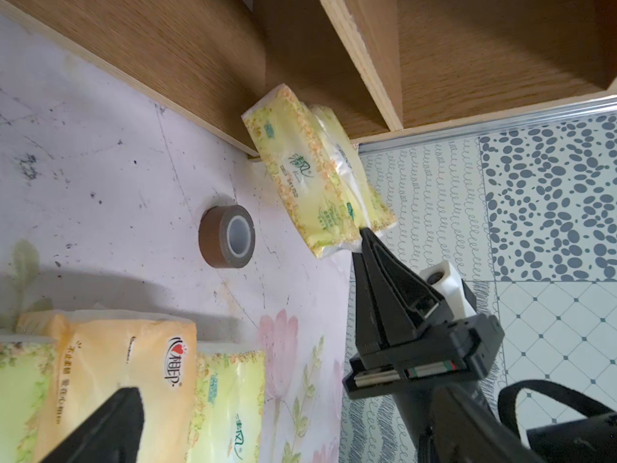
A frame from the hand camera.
**Left or right of the claw is the yellow-green tissue pack at pixel (331, 201)? Tell me briefly.**
Going by the photo, right.

**Check whether the tape roll at pixel (226, 228) sits less than 3 inches away from the jaw tips. Answer yes or no.**
No.

**What's the remaining forward stroke to the yellow-green tissue pack at pixel (331, 201) in inches? Tell me briefly.**
The yellow-green tissue pack at pixel (331, 201): 6.1 inches.

